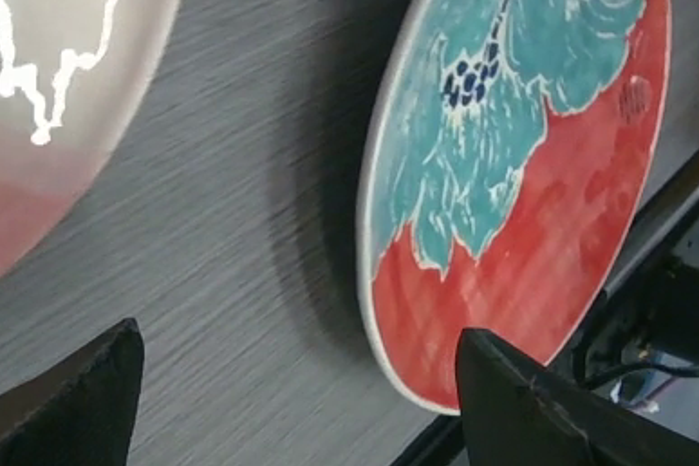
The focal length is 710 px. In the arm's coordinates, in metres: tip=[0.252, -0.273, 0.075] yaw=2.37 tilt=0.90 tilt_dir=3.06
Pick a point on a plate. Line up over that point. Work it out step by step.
Plate: pixel (521, 107)
Going straight down, the gripper lands at: (143, 255)
Gap right in the image ≈ 0.169 m
Gap up in the image ≈ 0.022 m
Image right, in the arm's axes = (cos(yaw), sin(yaw)) = (cos(2.37), sin(2.37)) = (-0.717, 0.697)
Image up, in the arm's axes = (-sin(yaw), cos(yaw)) = (-0.697, -0.717)
Move = gap right × image right + gap up × image up = 0.169 × (-0.717, 0.697) + 0.022 × (-0.697, -0.717) = (-0.137, 0.102) m
New position = tip + move = (0.252, -0.273) + (-0.137, 0.102) = (0.115, -0.171) m
Distance to move = √((-0.137)² + 0.102²) = 0.171 m
Already lined up (within 0.02 m)? 0.171 ≥ 0.02, so no
